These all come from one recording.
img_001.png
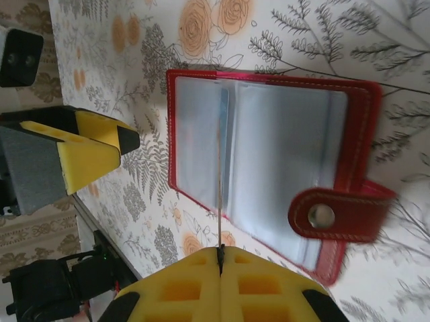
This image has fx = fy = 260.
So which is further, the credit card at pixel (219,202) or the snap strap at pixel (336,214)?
The credit card.
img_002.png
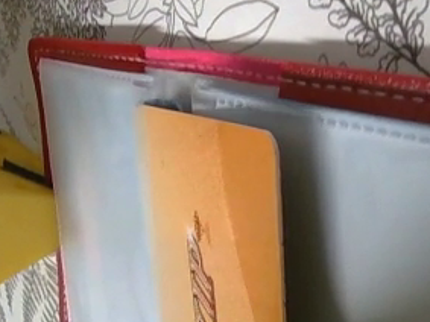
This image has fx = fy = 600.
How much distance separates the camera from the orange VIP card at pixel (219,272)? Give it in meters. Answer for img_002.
0.104 m or so.
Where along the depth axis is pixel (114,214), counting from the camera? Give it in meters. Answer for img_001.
About 0.428 m from the camera.
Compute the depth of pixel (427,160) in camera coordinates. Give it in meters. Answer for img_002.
0.075 m from the camera.
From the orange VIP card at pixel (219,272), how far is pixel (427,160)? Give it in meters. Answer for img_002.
It's about 0.044 m.
